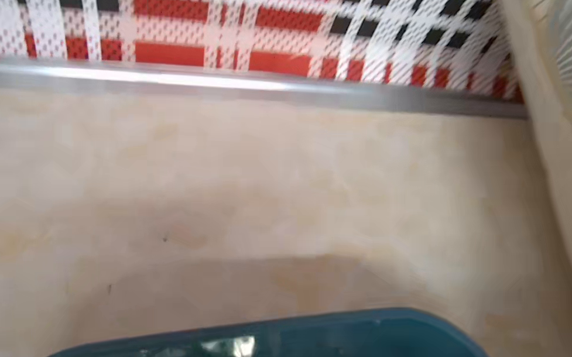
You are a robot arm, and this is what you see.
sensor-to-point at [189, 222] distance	277 millimetres
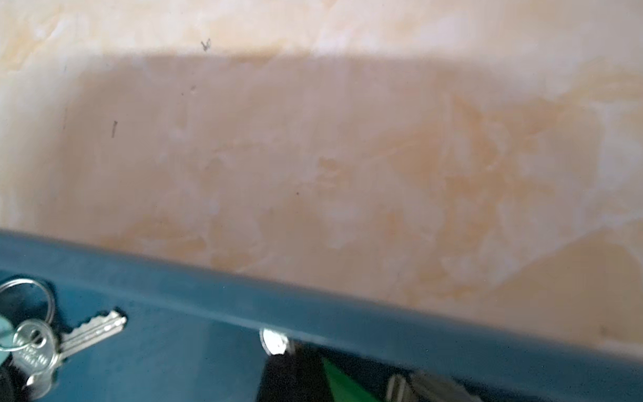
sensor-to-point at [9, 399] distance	120 millimetres
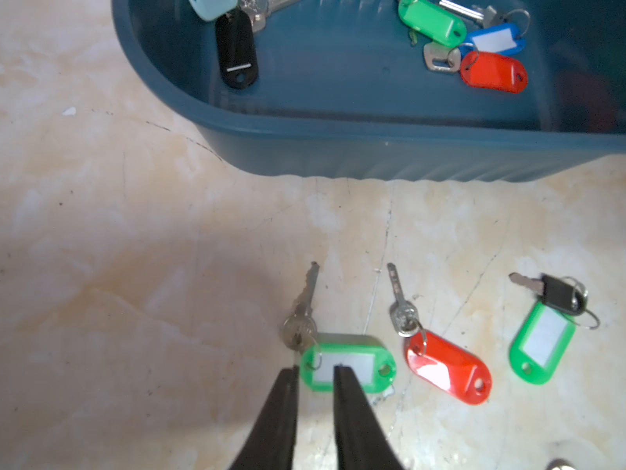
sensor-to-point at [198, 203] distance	144 millimetres
